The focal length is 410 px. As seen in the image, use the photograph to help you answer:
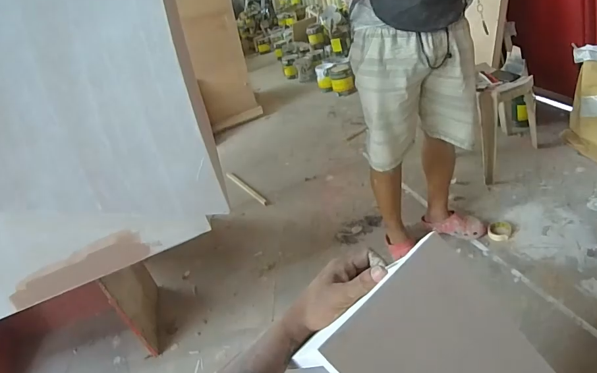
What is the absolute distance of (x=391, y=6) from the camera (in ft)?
2.95

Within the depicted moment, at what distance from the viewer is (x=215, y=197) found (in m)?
0.98

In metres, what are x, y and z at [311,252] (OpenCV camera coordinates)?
(0.046, 0.261, 1.606)

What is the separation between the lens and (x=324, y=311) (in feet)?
1.47

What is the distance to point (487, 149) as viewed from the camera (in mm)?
1638

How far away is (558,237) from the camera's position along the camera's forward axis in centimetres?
122.7

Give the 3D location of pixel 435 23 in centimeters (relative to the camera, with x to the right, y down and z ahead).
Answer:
(33.0, -41.4, 91.7)

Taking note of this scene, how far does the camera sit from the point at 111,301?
3.847 ft

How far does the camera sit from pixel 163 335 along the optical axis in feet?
4.67

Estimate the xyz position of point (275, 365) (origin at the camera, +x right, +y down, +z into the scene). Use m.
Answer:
(-0.036, 0.202, 0.432)

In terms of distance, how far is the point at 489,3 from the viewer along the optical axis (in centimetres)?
186.6

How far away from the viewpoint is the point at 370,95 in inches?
41.25
